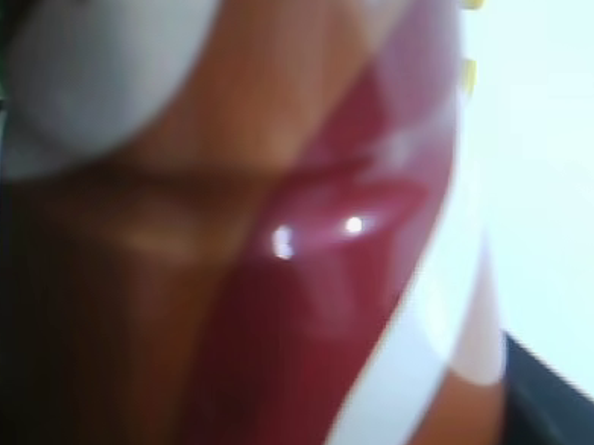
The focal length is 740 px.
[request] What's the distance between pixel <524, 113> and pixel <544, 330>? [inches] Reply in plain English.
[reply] The estimated distance from pixel <544, 330> to pixel <524, 113> is 4.2 inches.
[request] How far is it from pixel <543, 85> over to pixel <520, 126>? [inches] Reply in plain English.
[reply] In the real scene, pixel <543, 85> and pixel <520, 126> are separated by 0.9 inches, point to point.
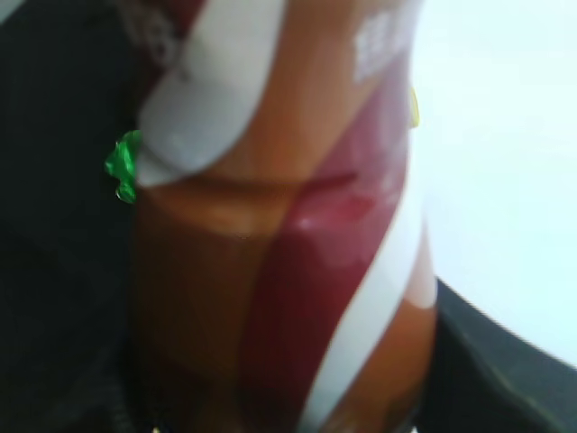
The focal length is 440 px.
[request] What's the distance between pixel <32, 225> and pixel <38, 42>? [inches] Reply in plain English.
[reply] The estimated distance from pixel <38, 42> to pixel <32, 225> is 5.8 inches.
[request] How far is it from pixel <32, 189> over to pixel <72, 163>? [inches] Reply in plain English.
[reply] In the real scene, pixel <32, 189> and pixel <72, 163> are separated by 1.6 inches, point to point.
